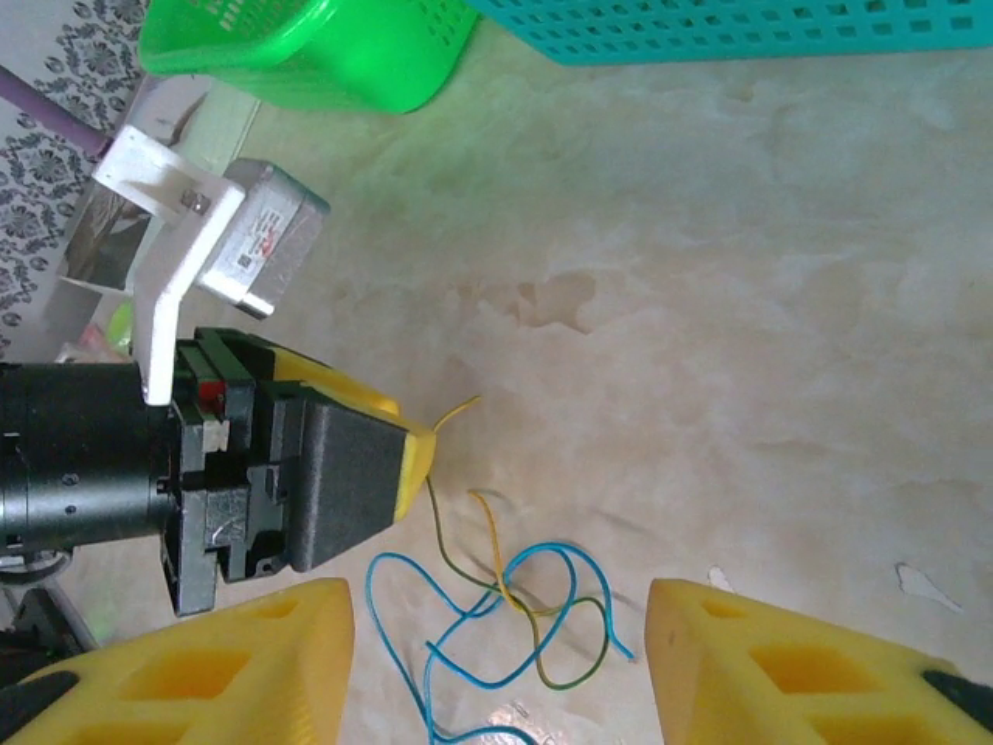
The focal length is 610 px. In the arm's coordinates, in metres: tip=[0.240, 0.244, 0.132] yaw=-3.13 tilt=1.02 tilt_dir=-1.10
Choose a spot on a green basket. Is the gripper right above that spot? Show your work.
Green basket: pixel (380, 55)
Where the gripper would land: (732, 627)
Offset right in the picture: about -0.116 m
Offset up in the picture: about 0.273 m
Picture right, in the arm's axes = (cos(yaw), sin(yaw)) = (cos(-3.13), sin(-3.13)) = (-1.000, -0.012)
Picture up, in the arm's axes = (-sin(yaw), cos(yaw)) = (0.012, -1.000)
Move = offset right * picture right + offset up * picture up = -0.116 * (-1.000, -0.012) + 0.273 * (0.012, -1.000) = (0.119, -0.272) m
Goal = tip + move = (0.240, 0.244) + (0.119, -0.272) = (0.359, -0.028) m
Length of the move = sqrt(0.119^2 + (-0.272)^2) = 0.297 m
Lined up (within 0.02 m)? 0.297 >= 0.02, so no
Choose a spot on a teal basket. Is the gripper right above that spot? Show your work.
Teal basket: pixel (581, 31)
Where the gripper would land: (732, 627)
Offset right in the picture: about -0.013 m
Offset up in the picture: about 0.229 m
Picture right, in the arm's axes = (cos(yaw), sin(yaw)) = (cos(-3.13), sin(-3.13)) = (-1.000, -0.012)
Picture up, in the arm's axes = (-sin(yaw), cos(yaw)) = (0.012, -1.000)
Move = offset right * picture right + offset up * picture up = -0.013 * (-1.000, -0.012) + 0.229 * (0.012, -1.000) = (0.016, -0.229) m
Goal = tip + move = (0.240, 0.244) + (0.016, -0.229) = (0.256, 0.015) m
Length of the move = sqrt(0.016^2 + (-0.229)^2) = 0.230 m
Lined up (within 0.02 m)? 0.230 >= 0.02, so no
